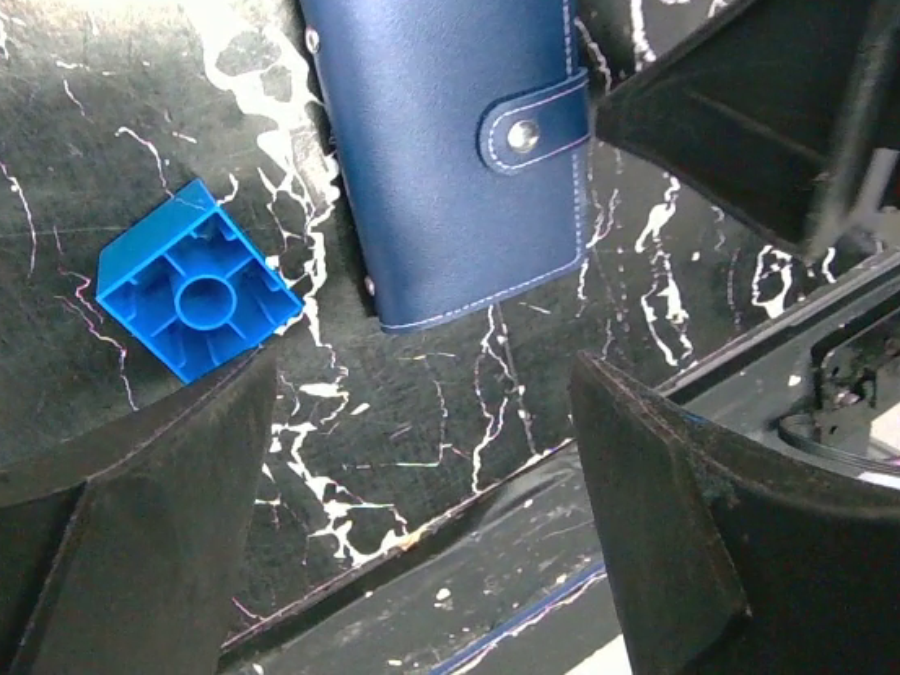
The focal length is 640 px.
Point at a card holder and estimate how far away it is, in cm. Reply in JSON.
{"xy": [443, 47], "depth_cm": 17.2}
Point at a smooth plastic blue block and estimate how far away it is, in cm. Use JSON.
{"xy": [183, 277], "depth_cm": 14.0}
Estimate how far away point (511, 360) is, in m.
0.241
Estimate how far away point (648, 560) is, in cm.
9.6
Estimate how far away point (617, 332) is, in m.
0.260
